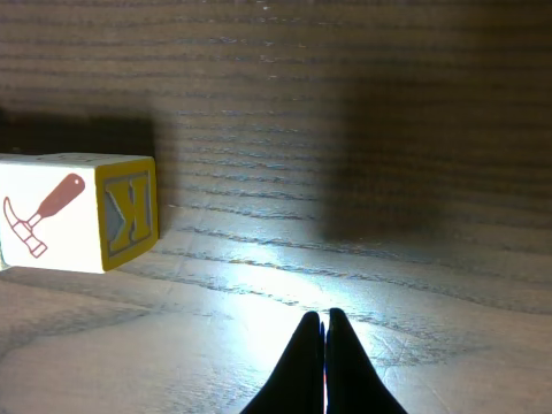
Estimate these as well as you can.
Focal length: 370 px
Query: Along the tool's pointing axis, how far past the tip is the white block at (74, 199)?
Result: 1.7 cm
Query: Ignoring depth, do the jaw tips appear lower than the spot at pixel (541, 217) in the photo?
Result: yes
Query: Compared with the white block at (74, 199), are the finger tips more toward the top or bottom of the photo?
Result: bottom
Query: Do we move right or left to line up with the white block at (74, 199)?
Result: left
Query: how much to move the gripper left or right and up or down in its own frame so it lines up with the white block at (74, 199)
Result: 6.4 cm to the left, 3.2 cm up
